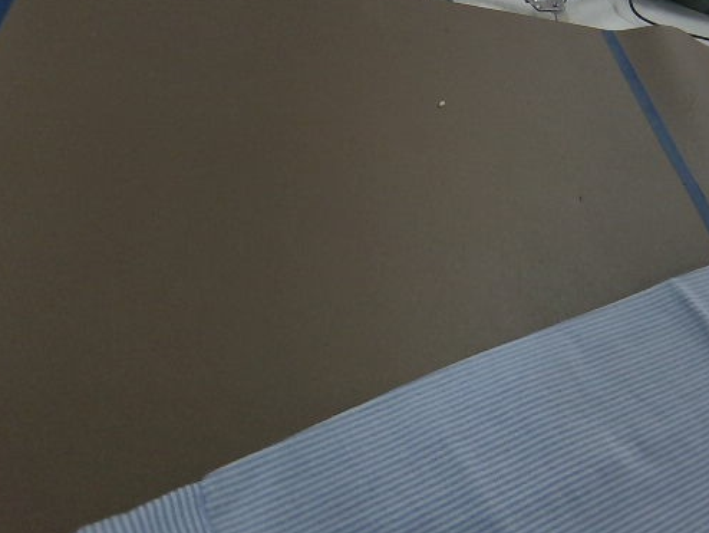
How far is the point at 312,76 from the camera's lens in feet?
1.255

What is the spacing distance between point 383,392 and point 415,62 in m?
0.234

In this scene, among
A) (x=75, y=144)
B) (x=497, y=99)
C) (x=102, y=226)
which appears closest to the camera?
(x=102, y=226)

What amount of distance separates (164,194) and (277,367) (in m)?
0.100

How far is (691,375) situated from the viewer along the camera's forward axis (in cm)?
30.4

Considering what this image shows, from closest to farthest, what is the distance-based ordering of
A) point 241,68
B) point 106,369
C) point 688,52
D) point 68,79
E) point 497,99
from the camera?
point 106,369, point 68,79, point 241,68, point 497,99, point 688,52

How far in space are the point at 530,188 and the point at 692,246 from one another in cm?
9.4

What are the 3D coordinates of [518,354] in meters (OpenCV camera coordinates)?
(0.071, 0.038, 0.289)

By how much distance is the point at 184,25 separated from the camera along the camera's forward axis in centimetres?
38.6

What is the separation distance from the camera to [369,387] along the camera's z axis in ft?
0.869

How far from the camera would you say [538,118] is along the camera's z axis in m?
0.406

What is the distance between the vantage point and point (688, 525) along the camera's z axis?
0.256 metres

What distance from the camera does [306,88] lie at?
1.230 feet

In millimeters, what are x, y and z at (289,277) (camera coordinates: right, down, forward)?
(-28, 5, 289)

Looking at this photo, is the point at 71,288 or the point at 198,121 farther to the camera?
the point at 198,121

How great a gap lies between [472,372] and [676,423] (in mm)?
91

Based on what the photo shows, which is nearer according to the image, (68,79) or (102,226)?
(102,226)

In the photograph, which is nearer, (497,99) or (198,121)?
(198,121)

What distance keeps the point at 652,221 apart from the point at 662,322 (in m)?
0.073

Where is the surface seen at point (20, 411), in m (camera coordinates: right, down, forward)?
(-0.113, 0.049, 0.228)

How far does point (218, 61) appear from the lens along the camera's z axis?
1.221 feet

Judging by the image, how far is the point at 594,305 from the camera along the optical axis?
0.320 m

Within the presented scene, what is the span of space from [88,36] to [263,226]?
0.159m
